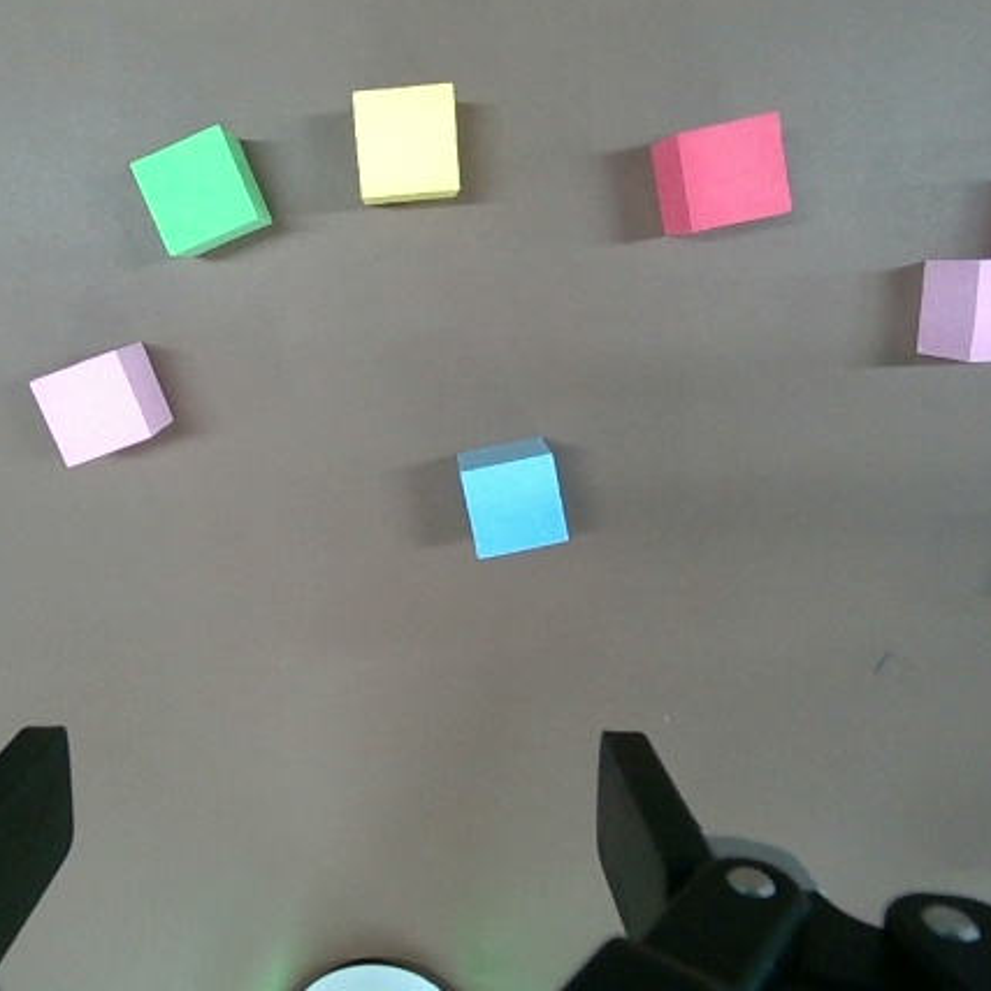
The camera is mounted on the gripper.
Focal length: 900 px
If the goal is clearance from the pink block at (100, 404), is the correct sideways move for the gripper right or left?
Answer:
Right.
The pink block at (100, 404) is fixed in place; which horizontal direction should the light blue block at (514, 502) be shifted to reach it?
Answer:
Left.
Would going 52 cm forward leave the gripper's fingertips short of the light blue block at (514, 502)?
Answer:
No.
